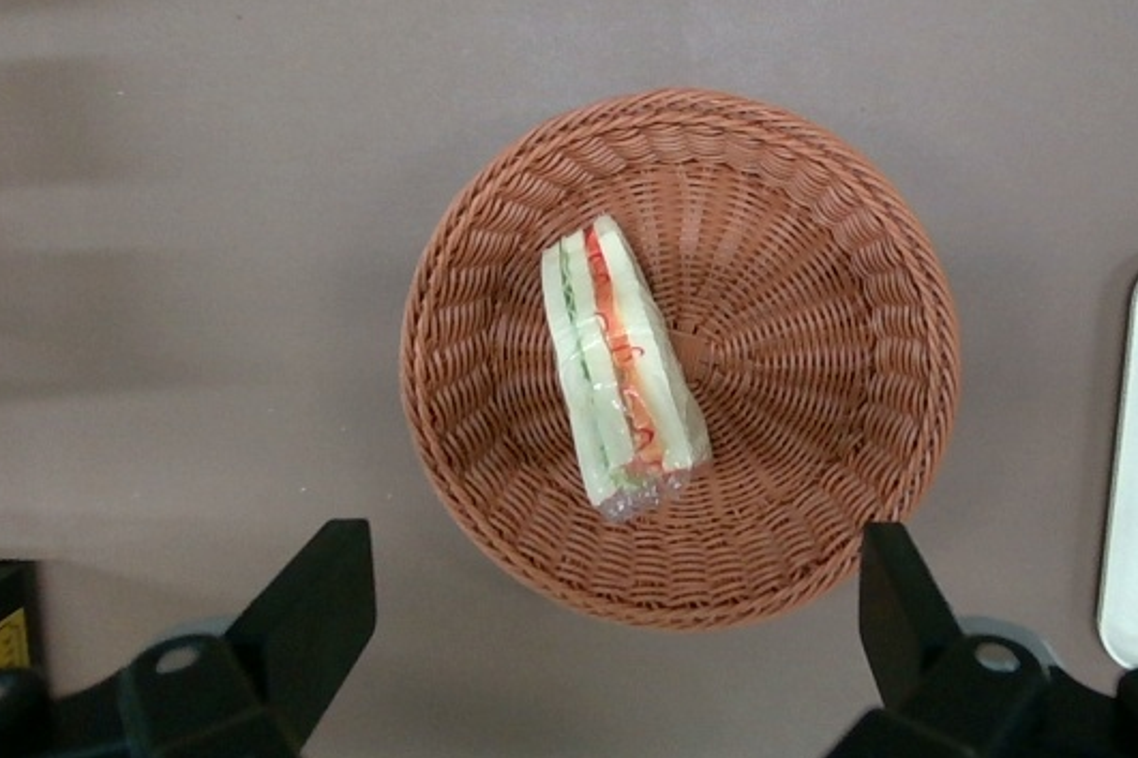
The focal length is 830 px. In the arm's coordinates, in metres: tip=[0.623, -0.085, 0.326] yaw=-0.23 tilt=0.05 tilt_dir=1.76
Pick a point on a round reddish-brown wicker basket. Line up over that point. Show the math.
Round reddish-brown wicker basket: at (791, 268)
Going straight down, the gripper lands at: (671, 296)
Error right in the image: about 0.067 m
Error up in the image: about 0.014 m
Image right, in the arm's axes = (cos(yaw), sin(yaw)) = (cos(-0.23), sin(-0.23)) = (0.974, -0.228)
Image up, in the arm's axes = (-sin(yaw), cos(yaw)) = (0.228, 0.974)
Move = error right * image right + error up * image up = 0.067 * (0.974, -0.228) + 0.014 * (0.228, 0.974) = (0.068, -0.002) m
New position = tip + move = (0.623, -0.085) + (0.068, -0.002) = (0.691, -0.087) m
Length of the move = sqrt(0.068^2 + (-0.002)^2) = 0.068 m
Lined up before moving (within 0.02 m)? 0.068 >= 0.02, so no
